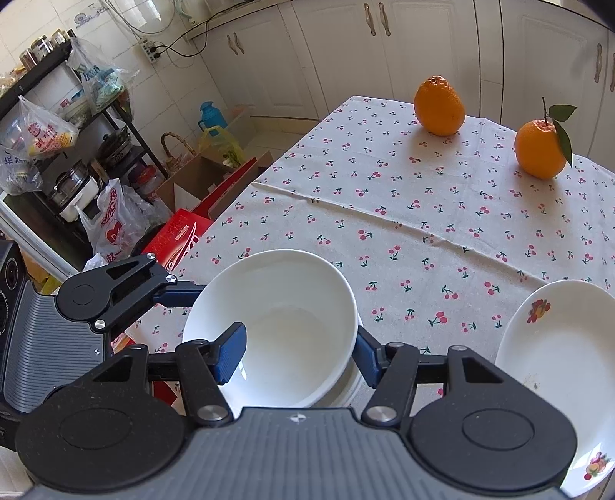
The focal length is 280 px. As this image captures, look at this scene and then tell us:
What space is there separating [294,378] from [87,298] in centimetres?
14.4

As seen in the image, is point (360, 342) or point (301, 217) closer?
point (360, 342)

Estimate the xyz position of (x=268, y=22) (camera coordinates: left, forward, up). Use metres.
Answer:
(0.139, 0.994, 1.144)

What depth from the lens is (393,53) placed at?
2.735 ft

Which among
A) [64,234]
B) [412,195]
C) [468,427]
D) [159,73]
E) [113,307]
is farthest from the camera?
[159,73]

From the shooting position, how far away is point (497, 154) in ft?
1.067

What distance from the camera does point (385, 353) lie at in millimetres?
101

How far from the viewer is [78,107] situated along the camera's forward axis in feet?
2.855

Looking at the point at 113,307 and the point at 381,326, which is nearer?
the point at 113,307

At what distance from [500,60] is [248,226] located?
979 mm

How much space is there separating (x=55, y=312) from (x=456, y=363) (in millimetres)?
213

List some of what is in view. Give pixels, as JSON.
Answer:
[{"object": "shelf", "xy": [40, 72]}]

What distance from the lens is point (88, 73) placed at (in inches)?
29.70

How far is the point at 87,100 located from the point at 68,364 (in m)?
1.357

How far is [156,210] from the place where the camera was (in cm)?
110.4

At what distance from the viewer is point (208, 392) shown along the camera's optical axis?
2.52 inches

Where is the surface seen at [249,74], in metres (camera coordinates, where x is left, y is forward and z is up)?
(0.278, 1.384, 1.102)

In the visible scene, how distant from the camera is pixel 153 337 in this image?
0.322m
